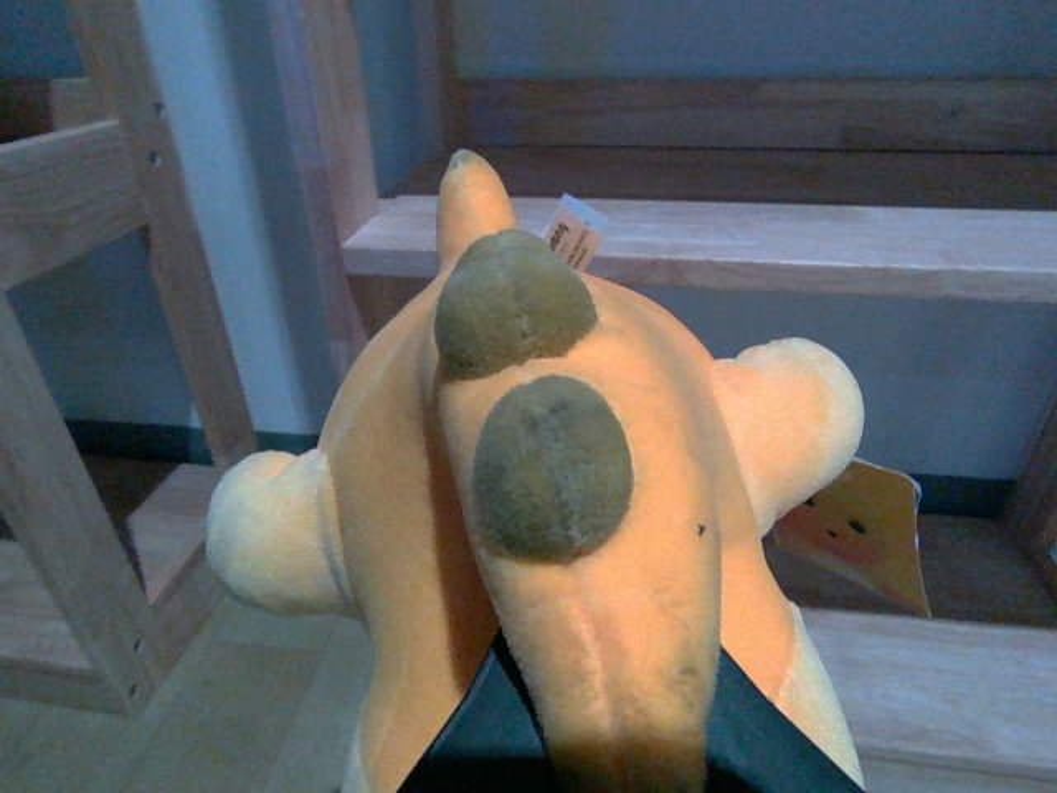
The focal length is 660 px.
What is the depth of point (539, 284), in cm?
7.4
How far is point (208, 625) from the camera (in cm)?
75.0
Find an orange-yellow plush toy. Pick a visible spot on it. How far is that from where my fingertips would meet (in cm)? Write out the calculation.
Where the fingertips would meet: at (580, 551), depth ≈ 10.0 cm
Orange-yellow plush toy: at (562, 498), depth ≈ 6.3 cm
Forward = object depth - fingertip depth = 6.3 - 10.0 = -3.7 cm
Right of the fingertips ≈ -0.5 cm
Down from the fingertips ≈ -1.3 cm
Straight-line distance = √(forward² + right² + down²) = √((-3.7)² + (-0.5)² + (-1.3)²) = 4.0 cm
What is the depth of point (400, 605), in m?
0.12
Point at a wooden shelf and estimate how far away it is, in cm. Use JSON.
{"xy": [826, 248], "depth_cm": 35.9}
